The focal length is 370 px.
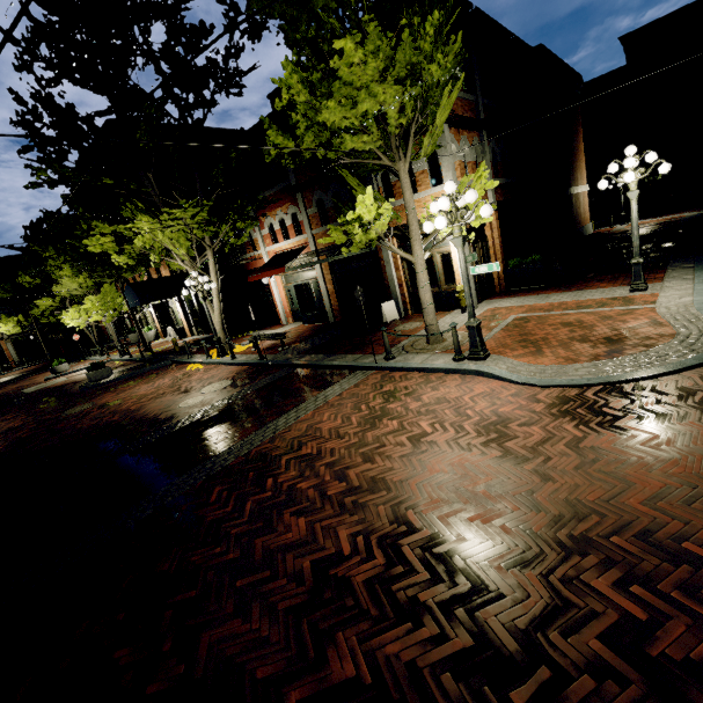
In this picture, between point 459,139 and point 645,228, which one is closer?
point 459,139

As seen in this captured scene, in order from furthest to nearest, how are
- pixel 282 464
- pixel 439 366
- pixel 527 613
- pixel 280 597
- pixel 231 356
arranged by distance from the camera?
pixel 231 356 → pixel 439 366 → pixel 282 464 → pixel 280 597 → pixel 527 613

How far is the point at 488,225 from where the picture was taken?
1405 centimetres

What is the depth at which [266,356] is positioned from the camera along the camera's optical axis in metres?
13.8

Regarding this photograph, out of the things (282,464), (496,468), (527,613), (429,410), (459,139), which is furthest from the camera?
(459,139)

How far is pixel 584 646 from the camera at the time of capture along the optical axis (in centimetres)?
258

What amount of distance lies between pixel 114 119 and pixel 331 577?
28.6m

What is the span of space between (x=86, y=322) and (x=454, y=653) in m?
30.9

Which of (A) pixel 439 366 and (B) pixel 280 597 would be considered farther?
(A) pixel 439 366

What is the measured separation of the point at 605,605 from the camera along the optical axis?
2.80 meters

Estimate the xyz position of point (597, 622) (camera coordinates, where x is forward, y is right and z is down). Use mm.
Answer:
(2702, 1790, 1976)

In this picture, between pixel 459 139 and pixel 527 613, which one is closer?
pixel 527 613

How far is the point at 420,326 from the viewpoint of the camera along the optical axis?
1247 centimetres

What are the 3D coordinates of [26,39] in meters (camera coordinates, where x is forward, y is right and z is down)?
(12.46, -10.93, -10.47)

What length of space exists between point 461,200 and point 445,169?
16.6 ft

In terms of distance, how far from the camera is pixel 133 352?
2606 centimetres

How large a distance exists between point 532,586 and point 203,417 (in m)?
8.08

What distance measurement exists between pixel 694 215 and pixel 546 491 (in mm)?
28518

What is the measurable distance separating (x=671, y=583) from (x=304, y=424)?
5622 millimetres

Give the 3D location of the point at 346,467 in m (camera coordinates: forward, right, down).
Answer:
(5.47, -0.07, 1.71)

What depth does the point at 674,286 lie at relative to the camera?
9614mm

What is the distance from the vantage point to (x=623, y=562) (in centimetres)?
309

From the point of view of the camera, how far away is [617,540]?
3.28 m
